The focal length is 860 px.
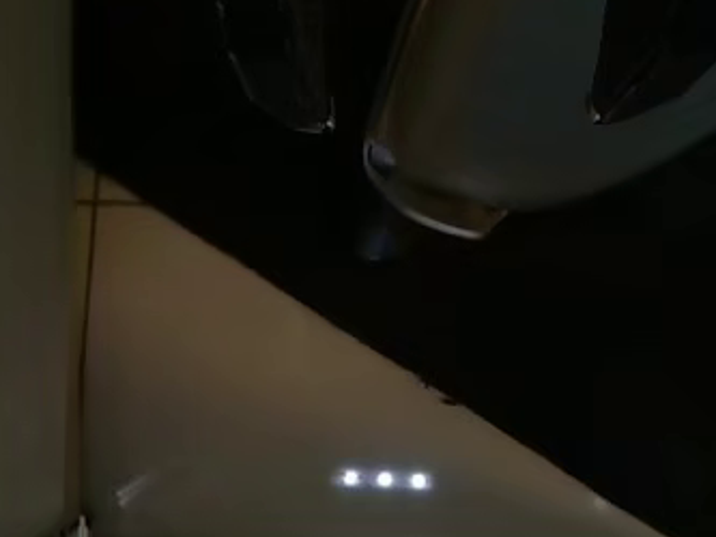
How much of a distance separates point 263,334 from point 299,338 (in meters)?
0.027

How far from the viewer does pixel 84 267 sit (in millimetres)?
624

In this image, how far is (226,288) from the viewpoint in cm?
62.3

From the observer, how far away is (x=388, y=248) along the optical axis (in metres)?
0.615

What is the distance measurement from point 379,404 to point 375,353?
0.037 m

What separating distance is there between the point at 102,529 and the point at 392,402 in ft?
0.732

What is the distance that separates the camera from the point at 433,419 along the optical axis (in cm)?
61.9

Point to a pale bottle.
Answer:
(538, 31)

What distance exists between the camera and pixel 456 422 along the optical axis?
619mm

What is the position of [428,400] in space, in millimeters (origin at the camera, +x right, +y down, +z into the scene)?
(51, 95, 619)

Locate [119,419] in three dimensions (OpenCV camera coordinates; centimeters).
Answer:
(-17.0, 10.8, 62.1)

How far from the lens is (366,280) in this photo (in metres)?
0.616

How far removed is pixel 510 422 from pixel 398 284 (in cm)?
12.7

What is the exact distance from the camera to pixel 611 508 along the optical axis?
0.613 m

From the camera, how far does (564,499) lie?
24.22 inches
